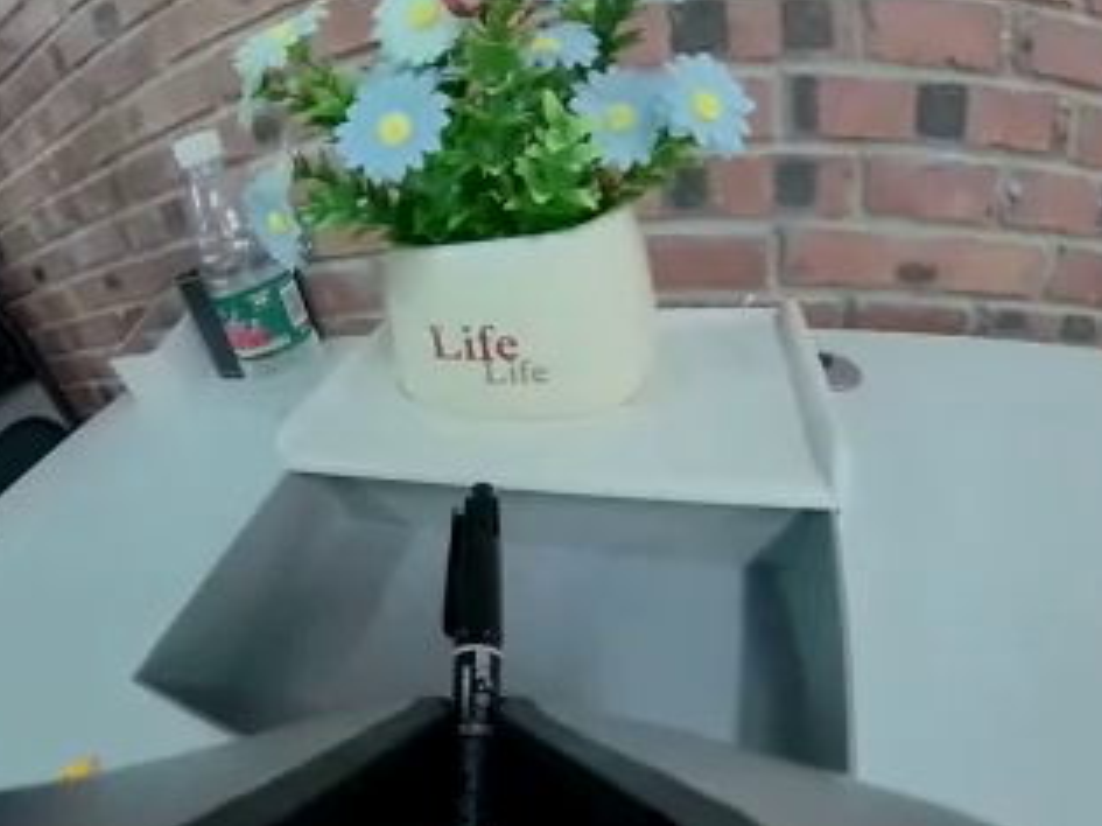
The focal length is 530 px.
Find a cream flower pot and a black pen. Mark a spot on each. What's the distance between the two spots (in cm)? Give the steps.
Cream flower pot: pixel (537, 323), depth ≈ 19.9 cm
Black pen: pixel (474, 537), depth ≈ 14.5 cm
Gap across the image ≈ 7.6 cm
Depth gap = 19.9 − 14.5 = 5.4 cm
Straight-line distance = √(gap across the image² + depth gap²) = √(7.6² + 5.4²) = 9.3 cm
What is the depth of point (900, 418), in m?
0.283
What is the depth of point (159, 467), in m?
0.417
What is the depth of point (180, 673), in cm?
18.6
